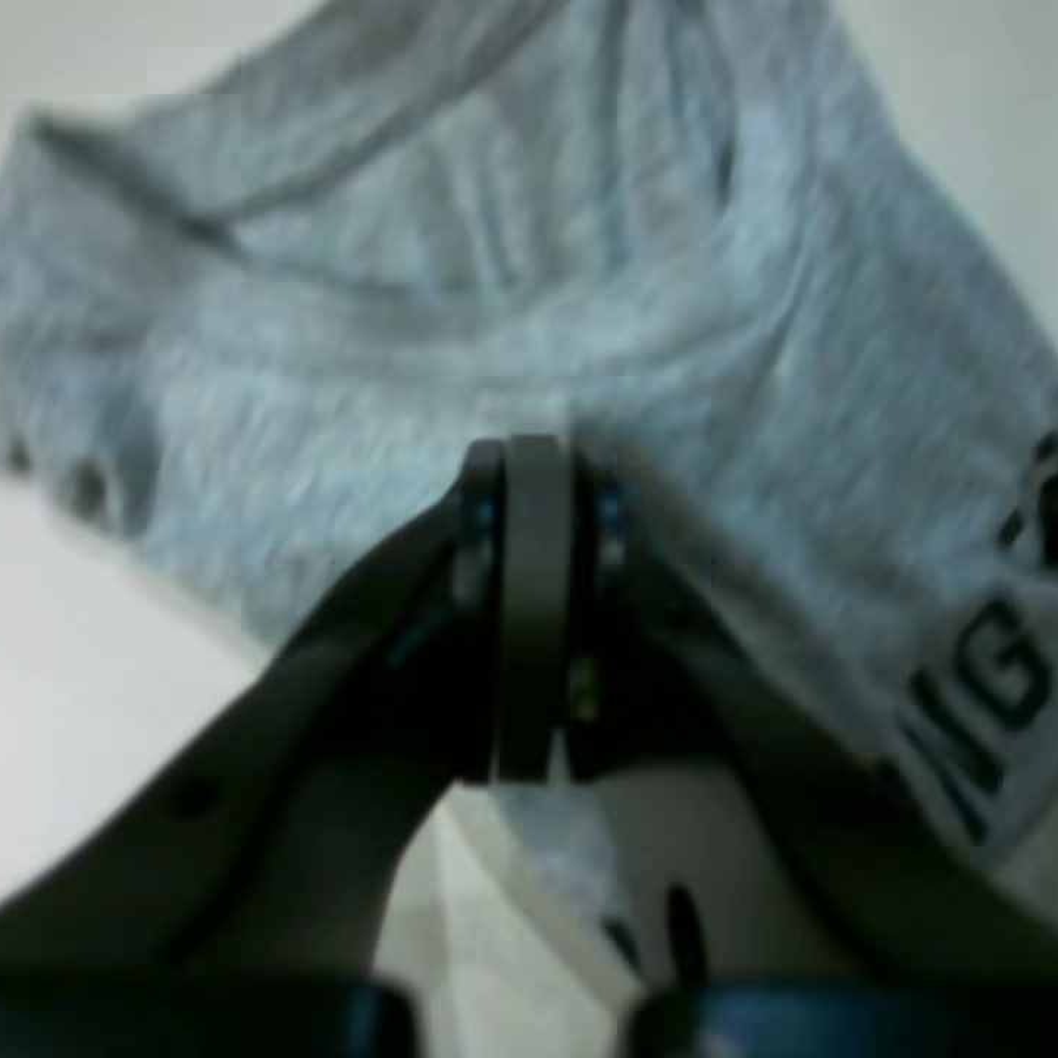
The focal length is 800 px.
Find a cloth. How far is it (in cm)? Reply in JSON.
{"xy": [506, 218], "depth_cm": 18.6}
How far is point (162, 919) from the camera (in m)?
0.051
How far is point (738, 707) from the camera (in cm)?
7.3
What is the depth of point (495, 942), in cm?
17.2
